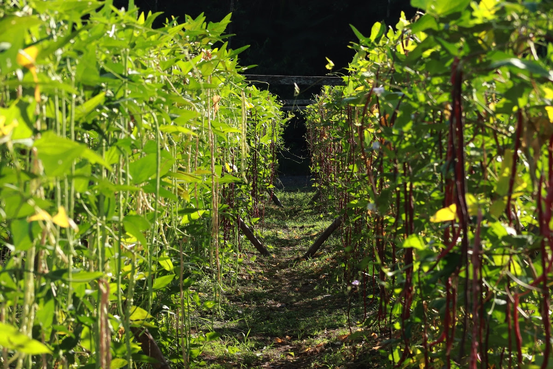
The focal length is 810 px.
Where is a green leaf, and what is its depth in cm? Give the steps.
Position in the image: (63, 154)
Opposite edges: (33, 145), (108, 163)
Apparent size = sqrt((108 - 33)^2 + (163 - 145)^2) = 77 px
Actual size ≈ 12.0 cm
Depth = focal length * actual size / apparent size = 810 * 12.0 / 77 = 126.2 cm
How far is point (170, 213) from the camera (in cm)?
174.7
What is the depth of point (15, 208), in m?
1.264
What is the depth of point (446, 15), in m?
1.373
